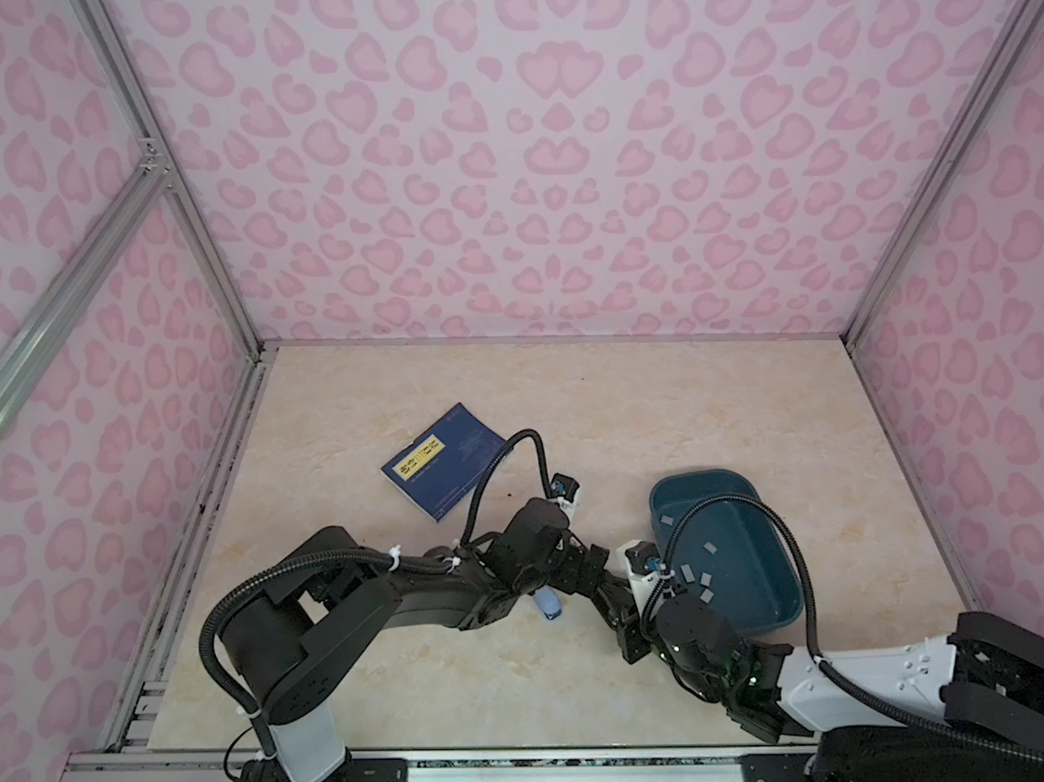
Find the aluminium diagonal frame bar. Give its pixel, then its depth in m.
(24, 361), 0.673 m
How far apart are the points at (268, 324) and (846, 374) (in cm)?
112.2
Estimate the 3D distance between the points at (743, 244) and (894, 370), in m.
0.368
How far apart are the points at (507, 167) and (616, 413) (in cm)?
45.7
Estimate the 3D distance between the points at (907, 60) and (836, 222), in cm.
26.0
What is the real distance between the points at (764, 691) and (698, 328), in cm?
77.5
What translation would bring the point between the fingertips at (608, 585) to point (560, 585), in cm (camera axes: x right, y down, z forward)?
-6.7, -0.7, -2.7
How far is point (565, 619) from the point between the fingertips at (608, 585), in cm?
8.8
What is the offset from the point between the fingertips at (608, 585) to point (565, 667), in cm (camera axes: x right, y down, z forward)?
-5.9, 10.8, -0.8
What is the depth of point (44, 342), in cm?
69.8
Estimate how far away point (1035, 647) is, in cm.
46.7
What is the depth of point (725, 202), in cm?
104.4
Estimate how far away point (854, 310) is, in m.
1.218
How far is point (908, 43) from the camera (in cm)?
85.7
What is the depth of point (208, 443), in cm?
112.5
